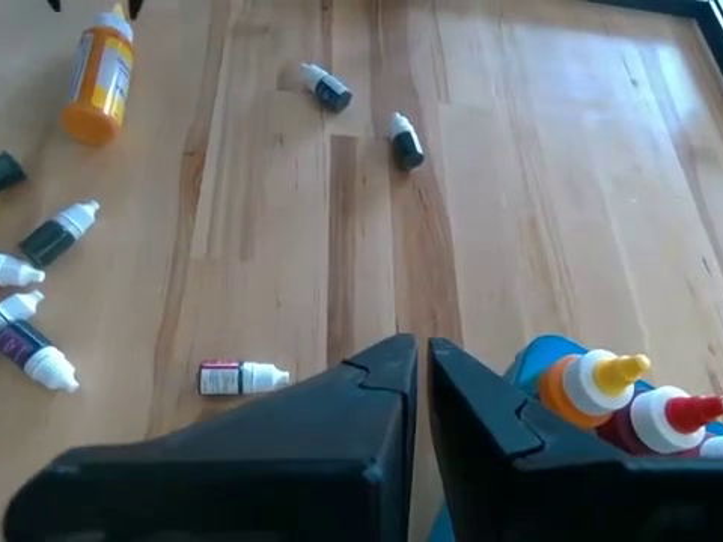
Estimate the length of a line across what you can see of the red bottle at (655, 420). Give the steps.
Actual size ≈ 4.5 cm
Opposite edges: (605, 422), (714, 418)
Apparent size = √((714 − 605)² + (422 − 418)²) = 109 px
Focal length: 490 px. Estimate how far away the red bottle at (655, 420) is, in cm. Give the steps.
Distance from the camera = focal length × actual size / apparent size = 490 × 4.5 / 109 = 20.2 cm
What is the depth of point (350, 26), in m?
0.43
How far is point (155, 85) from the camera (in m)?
0.36
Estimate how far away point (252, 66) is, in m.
0.39
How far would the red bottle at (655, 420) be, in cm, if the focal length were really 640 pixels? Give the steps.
Distance from the camera = focal length × actual size / apparent size = 640 × 4.5 / 109 = 26.4 cm
